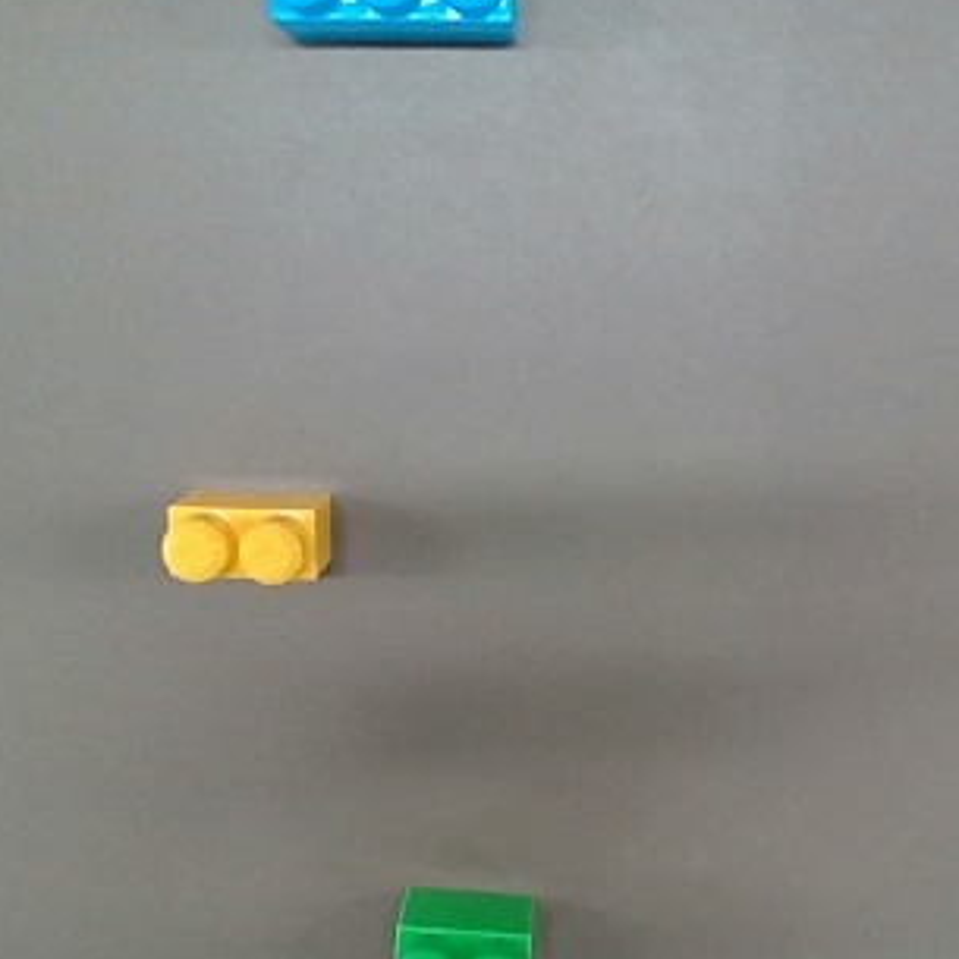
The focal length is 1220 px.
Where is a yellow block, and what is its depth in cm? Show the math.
Position in the image: (227, 536)
Opposite edges: (165, 535), (331, 540)
Span in the image = sqrt((331 - 165)^2 + (540 - 535)^2) = 166 px
Real span: about 6.8 cm
Distance = focal length * real span / span in the image = 1220 * 6.8 / 166 = 50.0 cm
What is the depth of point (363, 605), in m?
0.563
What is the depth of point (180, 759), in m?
0.576
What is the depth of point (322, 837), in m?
0.588
